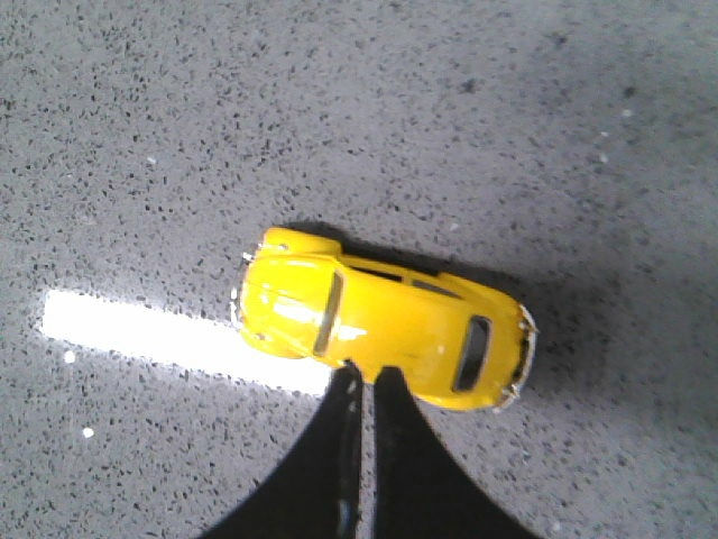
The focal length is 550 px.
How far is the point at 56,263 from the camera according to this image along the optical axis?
23.1 cm

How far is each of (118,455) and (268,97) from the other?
15.9 centimetres

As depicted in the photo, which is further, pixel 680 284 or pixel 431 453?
pixel 680 284

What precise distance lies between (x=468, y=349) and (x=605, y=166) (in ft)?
0.300

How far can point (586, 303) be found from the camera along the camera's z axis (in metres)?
0.211

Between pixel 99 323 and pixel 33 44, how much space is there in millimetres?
120

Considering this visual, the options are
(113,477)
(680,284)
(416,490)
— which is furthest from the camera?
(113,477)

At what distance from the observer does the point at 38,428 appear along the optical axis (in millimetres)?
232

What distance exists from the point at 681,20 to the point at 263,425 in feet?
0.738

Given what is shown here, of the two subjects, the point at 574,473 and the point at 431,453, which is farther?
the point at 574,473

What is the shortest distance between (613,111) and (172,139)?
0.571ft

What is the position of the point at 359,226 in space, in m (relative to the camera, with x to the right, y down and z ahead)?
(-0.001, -0.013, 0.219)

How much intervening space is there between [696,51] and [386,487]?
8.32 inches

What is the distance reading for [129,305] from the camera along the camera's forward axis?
228mm

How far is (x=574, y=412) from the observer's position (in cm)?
21.2

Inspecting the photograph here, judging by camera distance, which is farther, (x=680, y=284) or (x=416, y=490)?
(x=680, y=284)

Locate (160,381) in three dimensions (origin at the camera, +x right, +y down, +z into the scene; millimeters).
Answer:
(-83, 51, 227)

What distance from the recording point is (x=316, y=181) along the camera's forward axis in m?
0.221

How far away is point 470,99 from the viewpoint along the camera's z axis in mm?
215

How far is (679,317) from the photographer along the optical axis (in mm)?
208

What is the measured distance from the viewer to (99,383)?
0.229 meters

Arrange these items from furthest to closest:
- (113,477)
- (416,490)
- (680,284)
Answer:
1. (113,477)
2. (680,284)
3. (416,490)

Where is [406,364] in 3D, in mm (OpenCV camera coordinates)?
(14, 35, 179)
